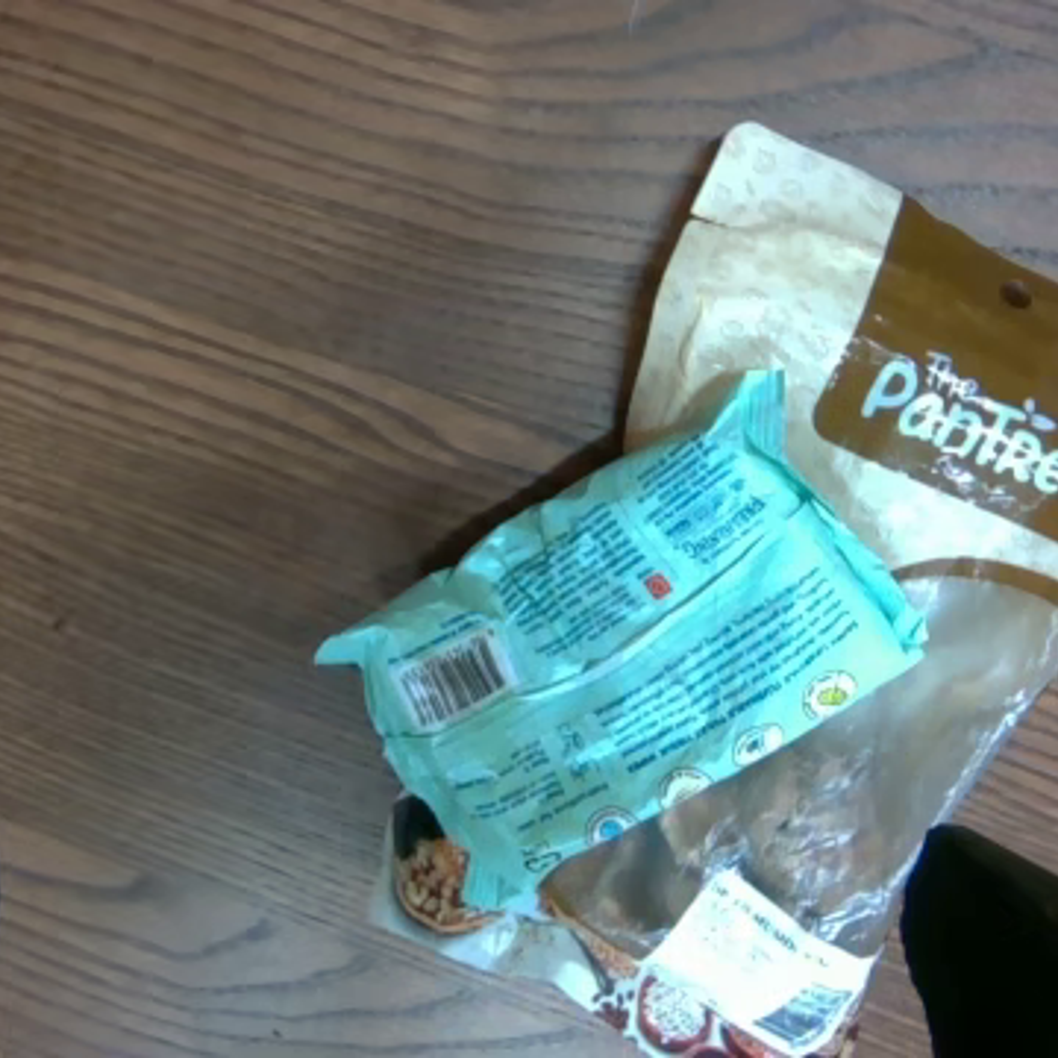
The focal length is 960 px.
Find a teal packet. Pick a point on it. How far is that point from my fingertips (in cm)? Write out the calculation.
Where the fingertips would meet: at (428, 870), depth ≈ 9.5 cm
Teal packet: at (674, 615), depth ≈ 21.4 cm
Forward = object depth - fingertip depth = 21.4 - 9.5 = 11.9 cm
Right of the fingertips ≈ 5.4 cm
Down from the fingertips ≈ -1.5 cm
Total distance = sqrt(forward^2 + right^2 + down^2) = sqrt(11.9^2 + 5.4^2 + (-1.5)^2) = 13.2 cm
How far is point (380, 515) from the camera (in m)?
0.26
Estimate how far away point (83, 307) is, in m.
0.26
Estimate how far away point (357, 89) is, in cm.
24.8
